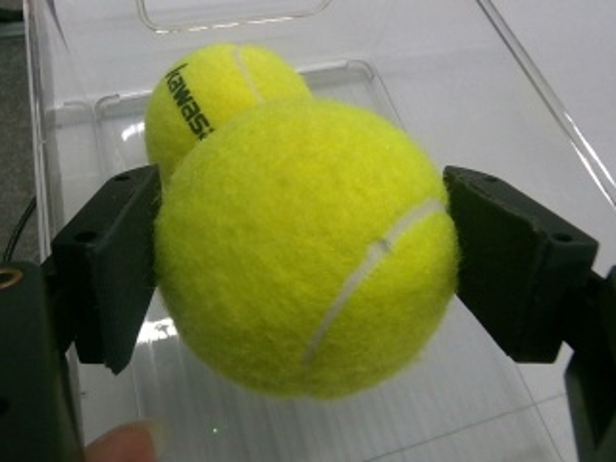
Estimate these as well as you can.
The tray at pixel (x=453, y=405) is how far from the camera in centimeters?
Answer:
approx. 16.9 cm
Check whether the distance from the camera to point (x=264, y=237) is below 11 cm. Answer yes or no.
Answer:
yes
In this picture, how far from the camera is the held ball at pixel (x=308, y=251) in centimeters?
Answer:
approx. 7.9 cm
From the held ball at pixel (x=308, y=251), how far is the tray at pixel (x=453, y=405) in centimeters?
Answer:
approx. 12.5 cm
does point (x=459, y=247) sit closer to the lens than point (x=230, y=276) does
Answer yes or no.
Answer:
no
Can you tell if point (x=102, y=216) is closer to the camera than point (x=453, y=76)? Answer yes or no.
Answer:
yes
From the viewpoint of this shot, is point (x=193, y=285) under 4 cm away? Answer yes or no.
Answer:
no
